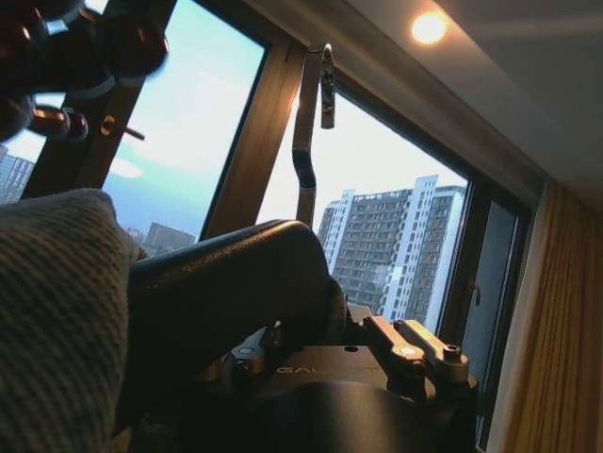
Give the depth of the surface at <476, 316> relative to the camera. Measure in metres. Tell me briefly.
I'd estimate 2.07 m.
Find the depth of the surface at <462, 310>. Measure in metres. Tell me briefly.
Roughly 1.99 m.
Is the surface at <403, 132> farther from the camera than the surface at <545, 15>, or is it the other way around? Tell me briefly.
The surface at <403, 132> is farther.
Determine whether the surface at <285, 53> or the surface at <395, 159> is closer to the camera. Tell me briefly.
The surface at <285, 53>, I think.
